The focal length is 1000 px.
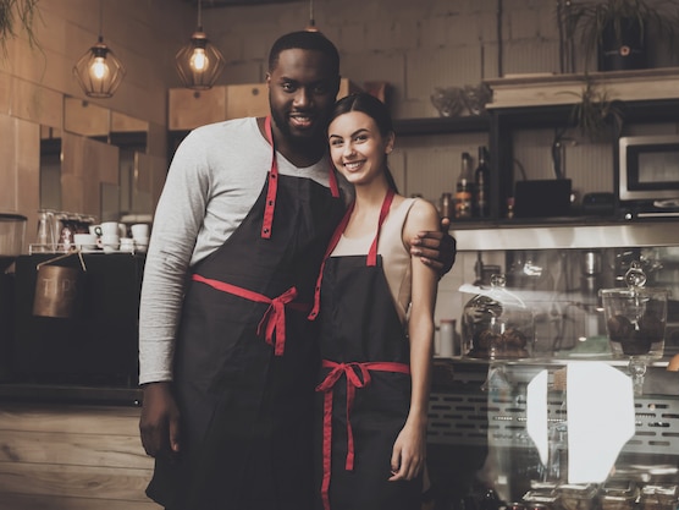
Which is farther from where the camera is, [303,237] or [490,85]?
[490,85]

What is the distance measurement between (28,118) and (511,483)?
2814 mm

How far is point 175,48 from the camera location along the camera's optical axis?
5802mm

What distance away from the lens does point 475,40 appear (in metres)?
5.49

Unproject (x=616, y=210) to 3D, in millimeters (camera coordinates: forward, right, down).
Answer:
(4748, 1321, -210)

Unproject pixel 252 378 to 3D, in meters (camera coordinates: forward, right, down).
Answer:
(2.29, -0.20, 0.28)

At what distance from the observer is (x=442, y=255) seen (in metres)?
2.20

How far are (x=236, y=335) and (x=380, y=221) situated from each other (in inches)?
16.5

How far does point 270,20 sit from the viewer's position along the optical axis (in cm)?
588

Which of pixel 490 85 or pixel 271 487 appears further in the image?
pixel 490 85

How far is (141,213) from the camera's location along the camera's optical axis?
521 centimetres

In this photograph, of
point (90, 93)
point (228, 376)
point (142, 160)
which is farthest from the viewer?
point (142, 160)

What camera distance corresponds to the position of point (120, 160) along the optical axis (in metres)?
5.11

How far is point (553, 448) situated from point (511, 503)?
0.20 m

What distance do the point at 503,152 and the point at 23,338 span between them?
2681 millimetres

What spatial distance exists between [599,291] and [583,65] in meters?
2.74

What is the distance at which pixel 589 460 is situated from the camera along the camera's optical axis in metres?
2.58

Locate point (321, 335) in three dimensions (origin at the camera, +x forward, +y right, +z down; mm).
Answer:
(2300, -41, 186)

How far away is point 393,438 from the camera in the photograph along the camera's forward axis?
2.19m

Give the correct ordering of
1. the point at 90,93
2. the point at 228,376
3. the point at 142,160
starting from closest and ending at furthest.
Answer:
1. the point at 228,376
2. the point at 90,93
3. the point at 142,160

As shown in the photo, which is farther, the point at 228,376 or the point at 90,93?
the point at 90,93

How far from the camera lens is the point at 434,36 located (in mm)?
5560

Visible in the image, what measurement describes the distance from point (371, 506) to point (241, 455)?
1.09ft
